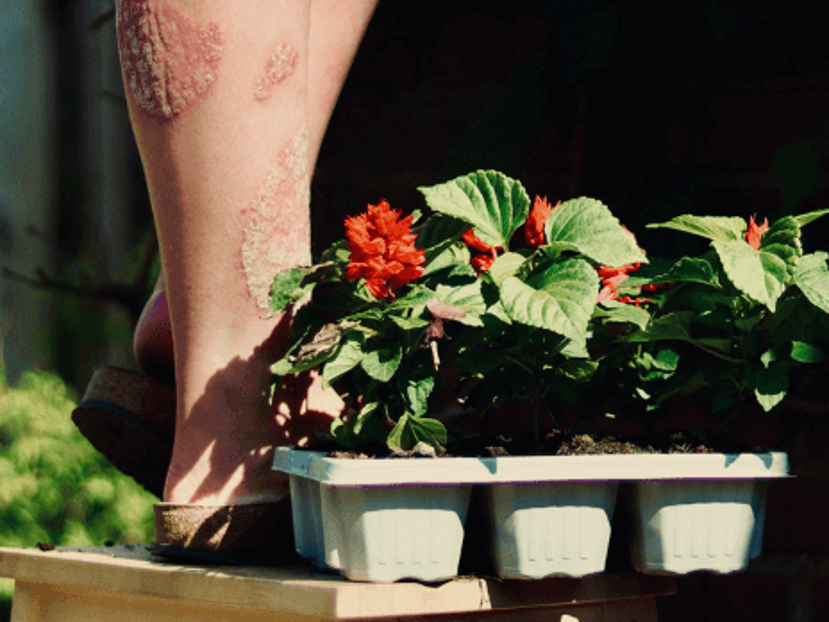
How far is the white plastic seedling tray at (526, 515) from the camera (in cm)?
395.3
